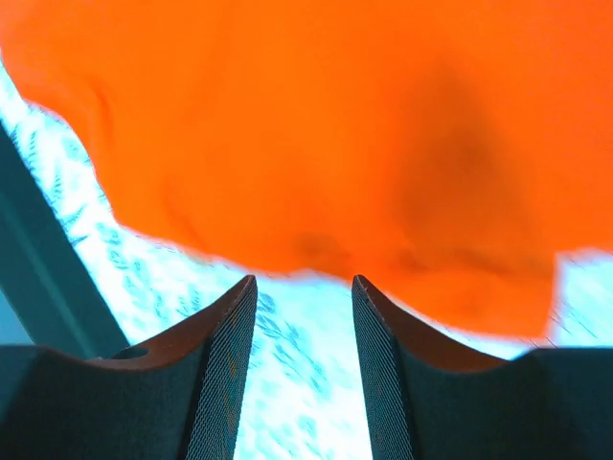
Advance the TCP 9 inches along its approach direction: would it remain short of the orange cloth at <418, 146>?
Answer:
nope
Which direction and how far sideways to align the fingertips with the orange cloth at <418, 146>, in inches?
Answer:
2.6 inches right
